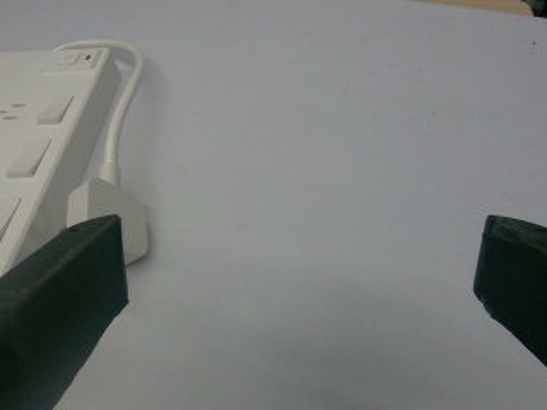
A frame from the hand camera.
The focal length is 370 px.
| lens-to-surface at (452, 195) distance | 21.1 centimeters. |
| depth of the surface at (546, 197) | 21.0 centimeters. |
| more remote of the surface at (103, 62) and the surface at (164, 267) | The surface at (103, 62). |
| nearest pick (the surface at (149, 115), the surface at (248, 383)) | The surface at (248, 383). |
